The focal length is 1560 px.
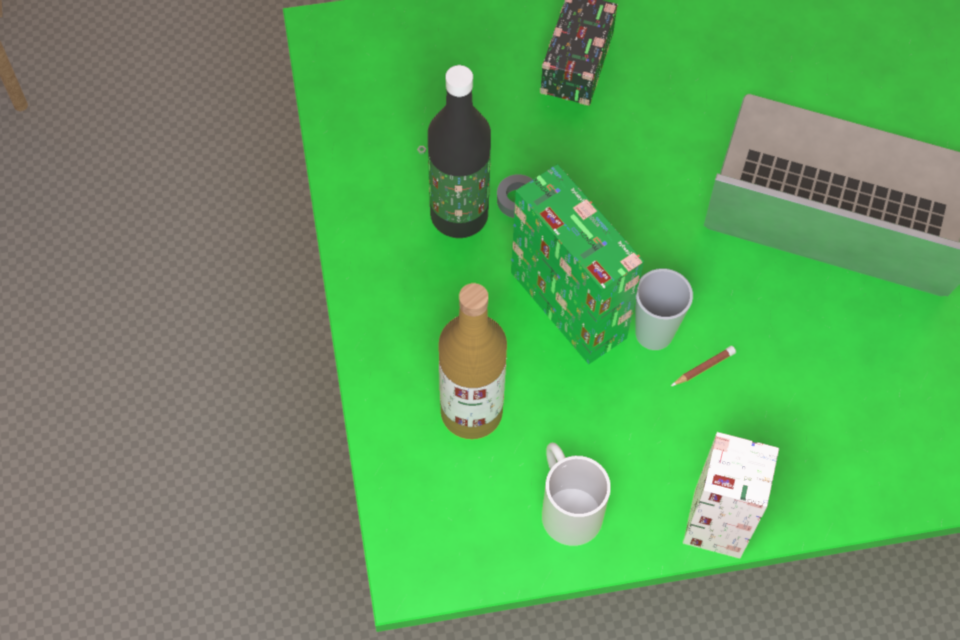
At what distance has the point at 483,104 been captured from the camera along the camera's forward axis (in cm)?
209.9

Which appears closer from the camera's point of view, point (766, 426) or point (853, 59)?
point (766, 426)

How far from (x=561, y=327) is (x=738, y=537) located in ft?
1.147

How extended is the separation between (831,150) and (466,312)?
0.673 m

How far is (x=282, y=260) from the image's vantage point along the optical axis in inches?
118.46

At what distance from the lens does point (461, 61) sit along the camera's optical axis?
6.988ft

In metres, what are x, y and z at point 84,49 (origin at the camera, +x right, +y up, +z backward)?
(-0.815, 0.558, -3.225)

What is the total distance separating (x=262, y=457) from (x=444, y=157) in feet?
3.725

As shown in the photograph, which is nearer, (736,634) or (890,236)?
(890,236)

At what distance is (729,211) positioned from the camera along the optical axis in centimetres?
191.8

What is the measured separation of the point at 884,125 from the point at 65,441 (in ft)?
5.144

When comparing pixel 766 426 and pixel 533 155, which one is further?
pixel 533 155

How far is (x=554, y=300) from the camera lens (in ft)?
6.242

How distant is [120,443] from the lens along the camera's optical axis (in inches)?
111.67

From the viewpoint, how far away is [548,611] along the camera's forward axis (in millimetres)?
2706

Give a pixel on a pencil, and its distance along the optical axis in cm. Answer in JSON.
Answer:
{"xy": [706, 365], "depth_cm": 191.9}

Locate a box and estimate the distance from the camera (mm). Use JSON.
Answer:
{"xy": [574, 263], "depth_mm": 1776}

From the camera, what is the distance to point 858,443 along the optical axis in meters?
1.886

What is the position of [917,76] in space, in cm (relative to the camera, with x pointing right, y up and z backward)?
(59.5, 33.1, -212.7)
